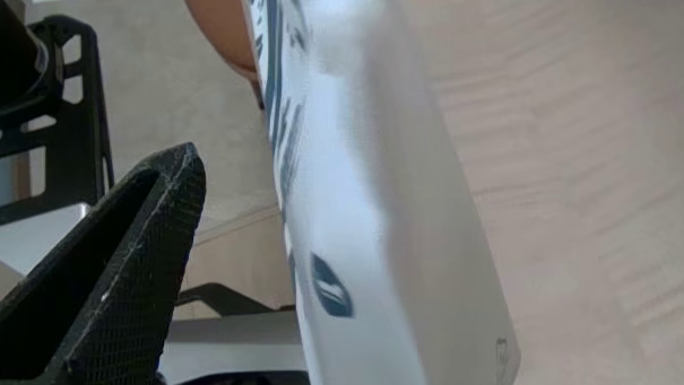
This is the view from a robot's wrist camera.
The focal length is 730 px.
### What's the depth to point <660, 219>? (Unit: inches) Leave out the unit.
11.9

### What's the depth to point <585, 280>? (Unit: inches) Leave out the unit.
11.7

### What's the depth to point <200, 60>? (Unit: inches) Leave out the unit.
68.5

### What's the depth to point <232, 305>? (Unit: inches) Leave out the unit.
40.4

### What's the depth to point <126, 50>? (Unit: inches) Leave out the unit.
72.9

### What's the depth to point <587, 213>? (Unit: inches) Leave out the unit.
12.4

